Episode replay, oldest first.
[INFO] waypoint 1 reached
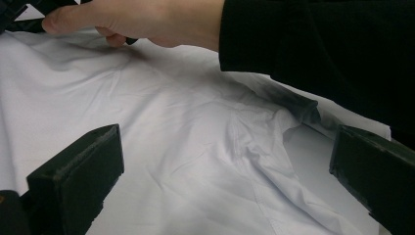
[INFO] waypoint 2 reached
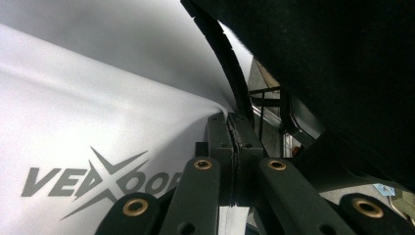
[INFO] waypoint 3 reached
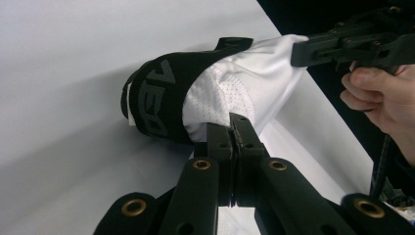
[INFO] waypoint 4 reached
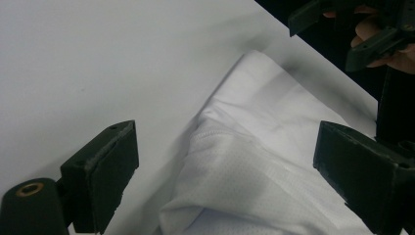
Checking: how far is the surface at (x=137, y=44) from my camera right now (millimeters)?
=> The surface at (x=137, y=44) sits 193 mm from the camera.
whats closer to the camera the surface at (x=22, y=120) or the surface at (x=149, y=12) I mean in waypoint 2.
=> Comparing the surface at (x=22, y=120) and the surface at (x=149, y=12), the smaller distance from the camera belongs to the surface at (x=22, y=120).
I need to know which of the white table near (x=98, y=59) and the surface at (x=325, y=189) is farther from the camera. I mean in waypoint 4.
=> Out of the white table near (x=98, y=59) and the surface at (x=325, y=189), the one further from the camera is the surface at (x=325, y=189).
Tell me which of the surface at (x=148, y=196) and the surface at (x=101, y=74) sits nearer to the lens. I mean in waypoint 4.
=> Between the surface at (x=148, y=196) and the surface at (x=101, y=74), the one more in the foreground is the surface at (x=148, y=196).
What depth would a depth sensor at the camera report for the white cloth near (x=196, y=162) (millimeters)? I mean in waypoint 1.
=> Measured from the camera, the white cloth near (x=196, y=162) is 178 mm away.
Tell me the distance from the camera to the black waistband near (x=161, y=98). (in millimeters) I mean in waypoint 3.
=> The black waistband near (x=161, y=98) appears at a camera distance of 113 mm.
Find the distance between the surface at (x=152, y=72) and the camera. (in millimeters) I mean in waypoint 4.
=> Along the camera's viewing axis, the surface at (x=152, y=72) is 181 mm out.
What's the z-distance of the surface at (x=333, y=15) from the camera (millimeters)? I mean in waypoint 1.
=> Seen from the camera, the surface at (x=333, y=15) lies at a depth of 167 mm.
